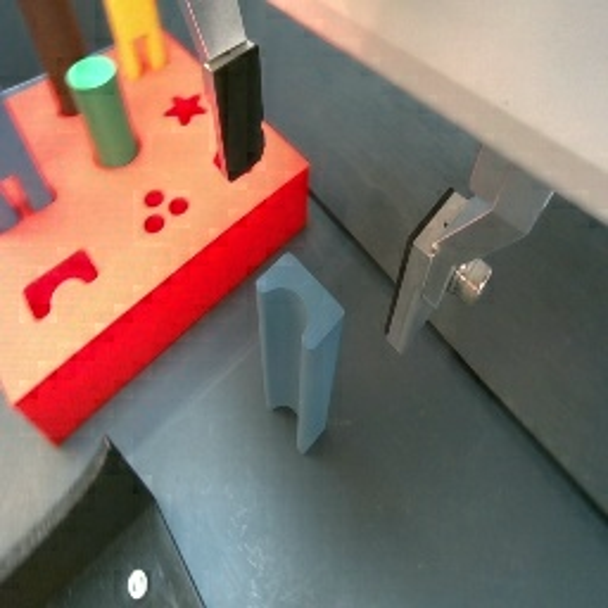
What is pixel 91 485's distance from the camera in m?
0.17

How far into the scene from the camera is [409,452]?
24.3 cm

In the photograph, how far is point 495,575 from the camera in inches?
8.32

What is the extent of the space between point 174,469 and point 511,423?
22.7 cm

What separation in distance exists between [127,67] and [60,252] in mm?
163

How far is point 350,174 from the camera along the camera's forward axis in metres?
0.32

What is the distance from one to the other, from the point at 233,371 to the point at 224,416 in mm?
26

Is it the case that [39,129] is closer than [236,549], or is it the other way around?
[236,549]

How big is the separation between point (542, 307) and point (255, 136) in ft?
0.67

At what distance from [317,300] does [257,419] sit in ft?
0.34

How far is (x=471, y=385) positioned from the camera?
265 millimetres

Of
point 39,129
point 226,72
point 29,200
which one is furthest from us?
point 39,129

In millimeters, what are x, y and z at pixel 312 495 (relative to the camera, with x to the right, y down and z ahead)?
(10, 89, 229)

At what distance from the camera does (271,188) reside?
11.02 inches

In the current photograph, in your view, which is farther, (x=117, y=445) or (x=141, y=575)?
(x=117, y=445)

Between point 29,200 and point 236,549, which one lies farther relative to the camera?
point 29,200

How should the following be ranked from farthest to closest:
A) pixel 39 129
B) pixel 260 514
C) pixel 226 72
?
pixel 39 129
pixel 260 514
pixel 226 72

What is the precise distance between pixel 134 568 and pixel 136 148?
22.5 centimetres

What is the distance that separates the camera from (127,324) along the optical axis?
23.3cm

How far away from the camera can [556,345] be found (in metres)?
0.23

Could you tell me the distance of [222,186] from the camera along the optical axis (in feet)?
0.92

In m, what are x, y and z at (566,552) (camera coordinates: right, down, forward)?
(0.160, 0.110, 0.218)

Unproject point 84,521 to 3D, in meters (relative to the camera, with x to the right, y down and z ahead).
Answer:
(-0.103, 0.079, 0.177)
